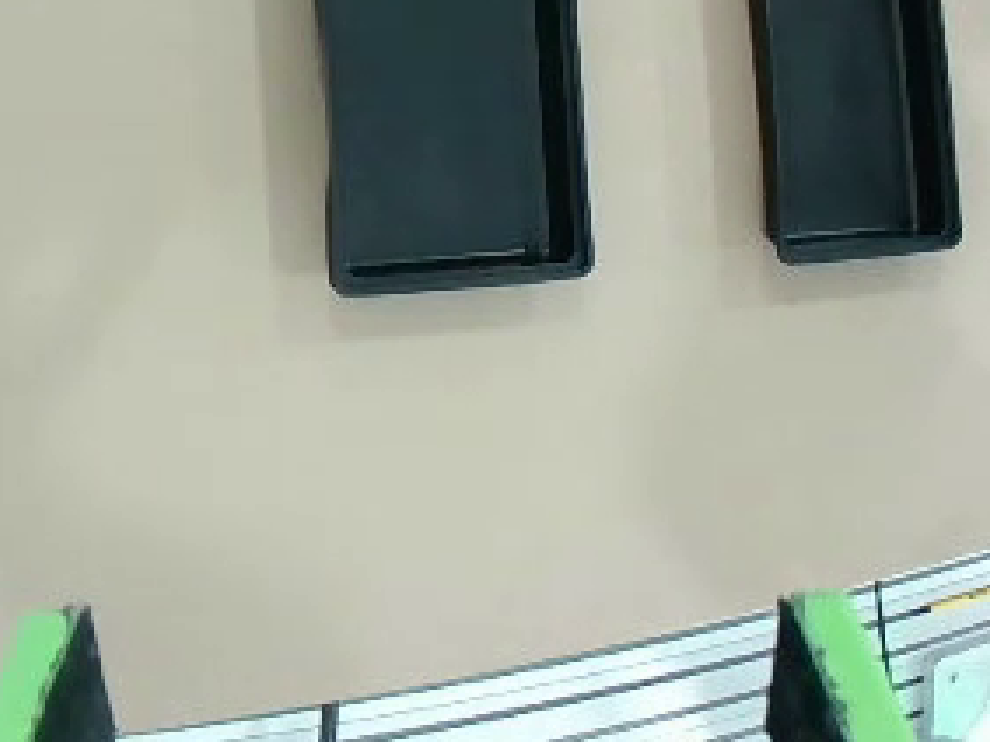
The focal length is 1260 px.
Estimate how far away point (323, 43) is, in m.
0.595
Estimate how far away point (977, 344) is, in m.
0.772
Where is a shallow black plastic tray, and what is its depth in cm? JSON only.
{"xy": [449, 5], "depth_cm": 64.6}
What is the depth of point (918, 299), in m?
0.753
